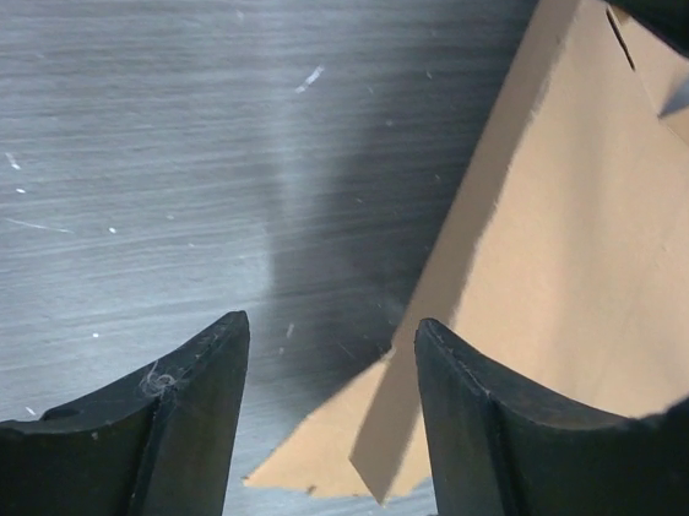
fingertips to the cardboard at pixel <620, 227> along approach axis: 0.18 m
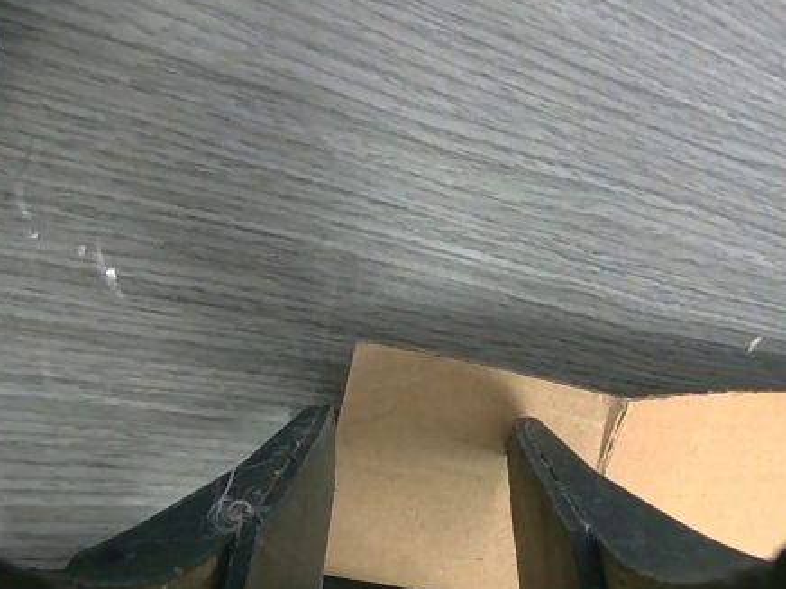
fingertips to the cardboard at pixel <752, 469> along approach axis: 0.02 m
